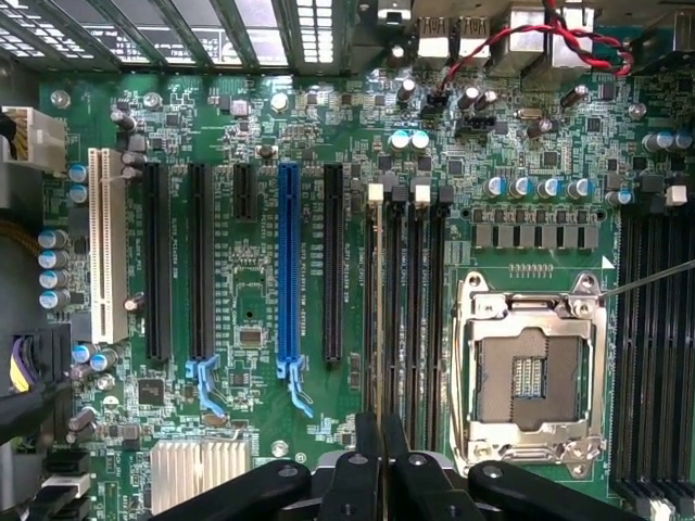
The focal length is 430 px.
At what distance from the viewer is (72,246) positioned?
0.201m

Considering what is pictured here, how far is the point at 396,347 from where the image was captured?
208 mm

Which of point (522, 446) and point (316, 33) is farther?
point (522, 446)

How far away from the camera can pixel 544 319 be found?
20.7 centimetres

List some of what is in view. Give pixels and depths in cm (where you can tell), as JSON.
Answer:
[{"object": "ram", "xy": [381, 364]}, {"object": "open processor socket", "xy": [532, 369], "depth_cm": 21.0}]

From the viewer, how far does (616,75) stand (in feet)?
0.666

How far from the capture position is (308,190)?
204mm

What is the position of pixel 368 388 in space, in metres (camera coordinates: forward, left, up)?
(0.209, -0.011, -0.060)

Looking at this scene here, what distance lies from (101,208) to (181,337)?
69 mm

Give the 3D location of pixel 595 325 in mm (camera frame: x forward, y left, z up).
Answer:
(210, -123, -29)

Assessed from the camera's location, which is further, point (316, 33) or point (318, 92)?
point (318, 92)

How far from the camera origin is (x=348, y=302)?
0.682 feet

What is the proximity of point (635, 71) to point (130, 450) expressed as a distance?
12.08 inches

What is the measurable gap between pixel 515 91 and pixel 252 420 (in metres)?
0.205

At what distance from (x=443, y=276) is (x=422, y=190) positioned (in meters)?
0.046

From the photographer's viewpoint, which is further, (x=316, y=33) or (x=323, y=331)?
(x=323, y=331)

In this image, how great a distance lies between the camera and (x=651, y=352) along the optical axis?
210 mm

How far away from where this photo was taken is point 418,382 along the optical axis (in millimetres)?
209
